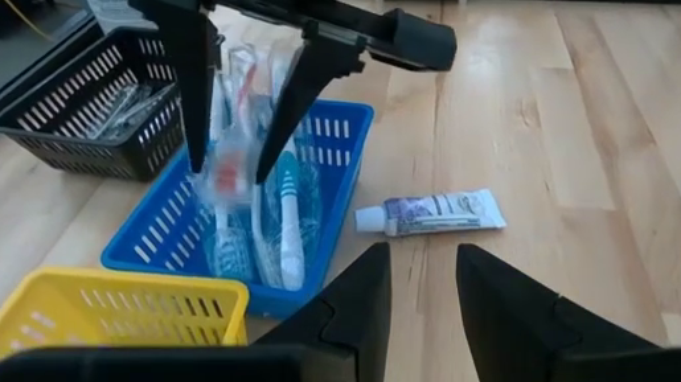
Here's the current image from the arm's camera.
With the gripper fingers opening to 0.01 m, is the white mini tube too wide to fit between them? Yes.
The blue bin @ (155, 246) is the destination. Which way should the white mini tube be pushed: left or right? Left.
